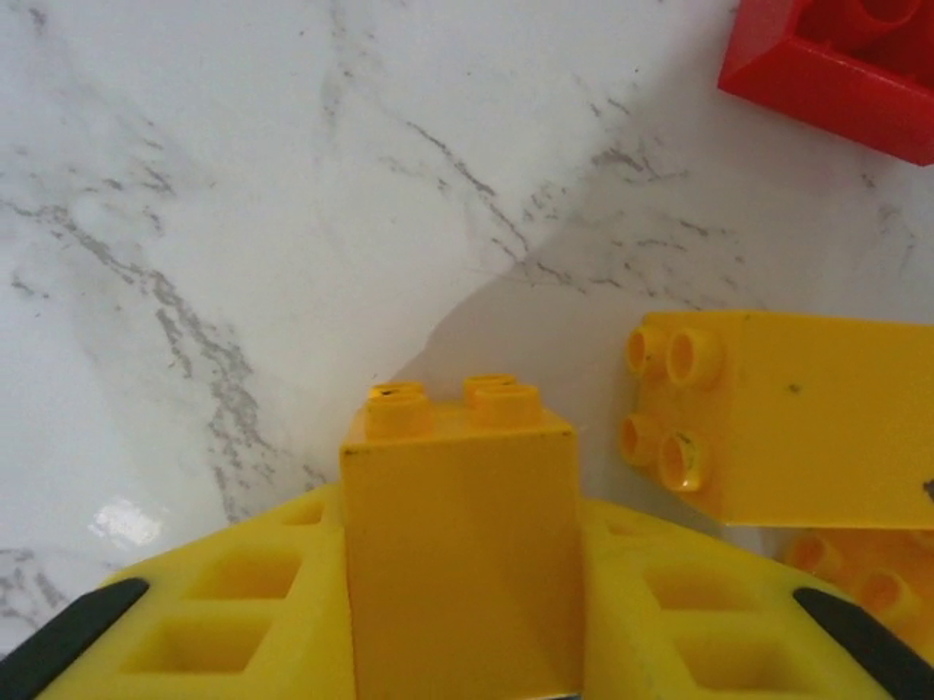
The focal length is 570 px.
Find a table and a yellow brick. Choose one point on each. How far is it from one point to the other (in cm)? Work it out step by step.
Table: pixel (221, 175), depth ~ 10.0 cm
Yellow brick: pixel (456, 498), depth ~ 7.5 cm
Difference across the image ~ 6.5 cm
Depth difference = 10.0 - 7.5 = 2.5 cm
Total distance = sqrt(difference across the image**2 + depth difference**2) = sqrt(6.5**2 + 2.5**2) = 7.0 cm
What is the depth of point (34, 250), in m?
0.10
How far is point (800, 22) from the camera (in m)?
0.09
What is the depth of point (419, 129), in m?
0.10
